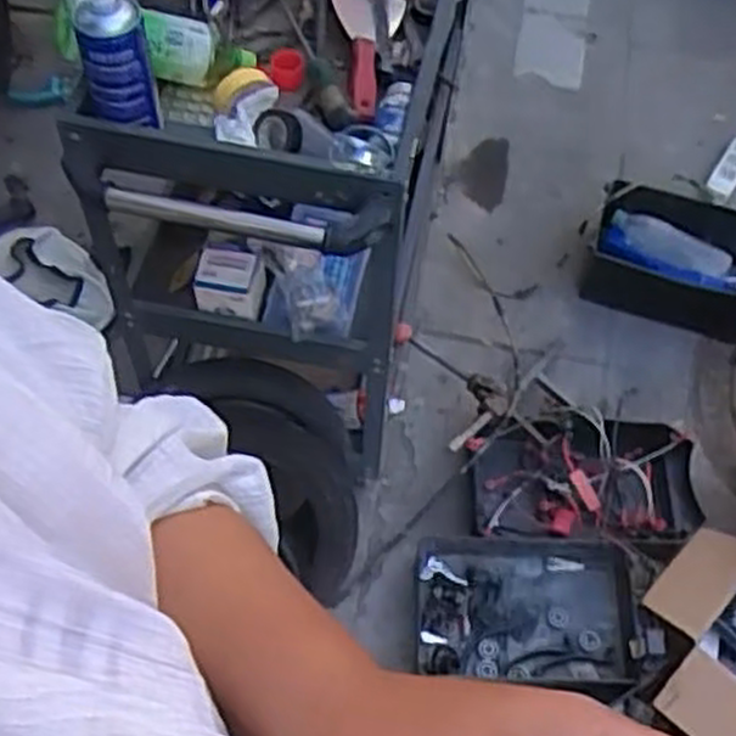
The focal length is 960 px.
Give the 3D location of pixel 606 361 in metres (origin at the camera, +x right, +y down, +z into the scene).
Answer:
(0.434, -0.011, 1.747)

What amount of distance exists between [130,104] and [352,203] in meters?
0.24

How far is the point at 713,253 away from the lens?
5.824ft

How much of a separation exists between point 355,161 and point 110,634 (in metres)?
0.73

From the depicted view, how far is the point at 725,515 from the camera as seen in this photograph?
1.54 meters

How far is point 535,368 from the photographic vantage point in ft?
5.51

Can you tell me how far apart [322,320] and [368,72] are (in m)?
0.31

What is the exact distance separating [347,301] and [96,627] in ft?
3.30

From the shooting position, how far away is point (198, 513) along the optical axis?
362mm

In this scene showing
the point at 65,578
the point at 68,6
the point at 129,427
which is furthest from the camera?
the point at 68,6

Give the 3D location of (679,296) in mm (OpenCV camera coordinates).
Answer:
(572, -131, 1765)

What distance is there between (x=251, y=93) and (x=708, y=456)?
40.35 inches

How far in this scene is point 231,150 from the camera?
97.8 cm

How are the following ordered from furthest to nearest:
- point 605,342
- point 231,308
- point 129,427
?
point 605,342, point 231,308, point 129,427

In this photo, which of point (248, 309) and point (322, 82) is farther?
point (248, 309)

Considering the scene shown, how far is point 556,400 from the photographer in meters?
1.64

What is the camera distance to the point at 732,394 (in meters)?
1.77

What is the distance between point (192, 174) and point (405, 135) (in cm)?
22.4

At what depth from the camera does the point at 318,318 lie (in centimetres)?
122.1

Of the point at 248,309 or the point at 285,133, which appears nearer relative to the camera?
the point at 285,133

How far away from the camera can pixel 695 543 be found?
1498mm

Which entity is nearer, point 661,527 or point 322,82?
point 322,82

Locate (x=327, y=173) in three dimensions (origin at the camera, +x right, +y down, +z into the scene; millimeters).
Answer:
(-39, -192, 958)
